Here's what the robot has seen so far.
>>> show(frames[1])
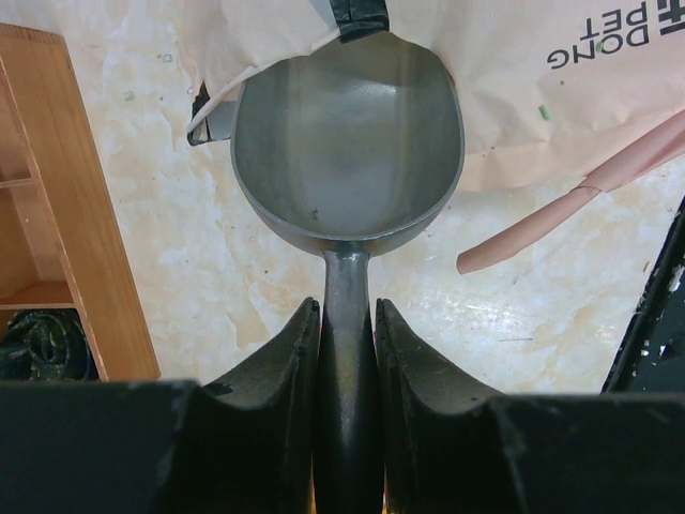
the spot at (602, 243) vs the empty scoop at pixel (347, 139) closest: the empty scoop at pixel (347, 139)
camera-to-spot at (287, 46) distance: 13.9 centimetres
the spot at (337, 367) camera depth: 11.8 centimetres
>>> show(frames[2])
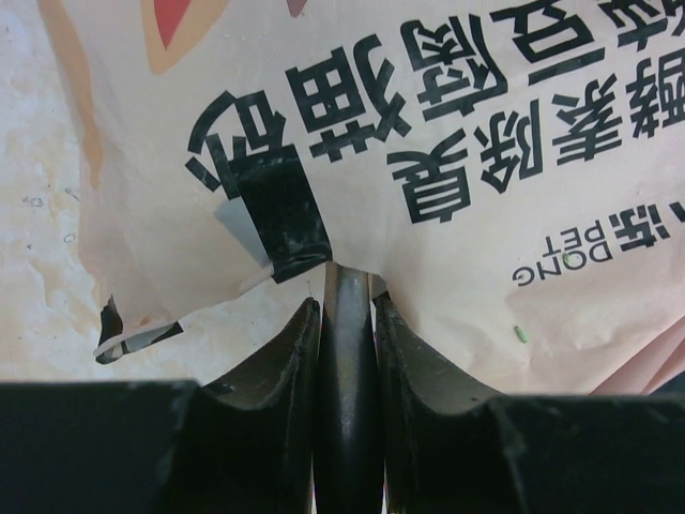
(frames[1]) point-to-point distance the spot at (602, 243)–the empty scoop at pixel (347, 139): 16.2 centimetres
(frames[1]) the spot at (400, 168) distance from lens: 17.1 centimetres
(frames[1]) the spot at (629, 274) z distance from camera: 23.8 centimetres
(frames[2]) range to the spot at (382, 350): 11.6 centimetres
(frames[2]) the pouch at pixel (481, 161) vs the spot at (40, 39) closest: the pouch at pixel (481, 161)
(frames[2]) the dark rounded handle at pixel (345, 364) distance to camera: 11.8 centimetres
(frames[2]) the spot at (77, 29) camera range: 10.8 centimetres
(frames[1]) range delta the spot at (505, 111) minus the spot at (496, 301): -11.5 centimetres
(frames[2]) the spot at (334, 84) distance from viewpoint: 10.9 centimetres
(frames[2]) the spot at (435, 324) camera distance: 13.4 centimetres
